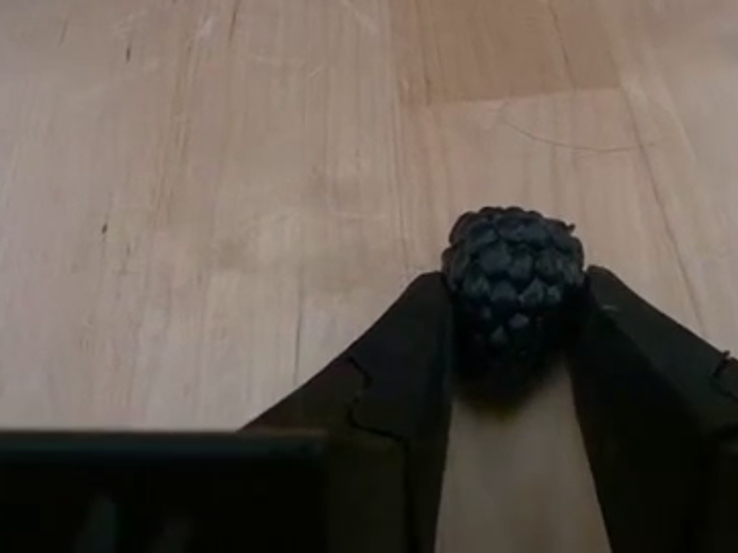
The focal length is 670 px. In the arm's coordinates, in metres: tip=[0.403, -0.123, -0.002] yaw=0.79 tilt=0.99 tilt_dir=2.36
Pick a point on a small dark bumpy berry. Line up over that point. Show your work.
Small dark bumpy berry: at (511, 257)
Going straight down, the gripper lands at: (499, 306)
Gap right in the image ≈ 0.001 m
Gap up in the image ≈ 0.000 m
Image right, in the arm's axes = (cos(yaw), sin(yaw)) = (cos(0.79), sin(0.79)) = (0.704, 0.710)
Image up, in the arm's axes = (-sin(yaw), cos(yaw)) = (-0.710, 0.704)
Move = gap right · image right + gap up · image up = 0.001 · (0.704, 0.710) + 0.000 · (-0.710, 0.704) = (0.001, 0.001) m
Target = tip + move = (0.403, -0.123) + (0.001, 0.001) = (0.404, -0.122) m
Distance to move = √(0.001² + 0.001²) = 0.001 m
Lined up to begin with (within 0.02 m)? 0.001 < 0.02, so yes
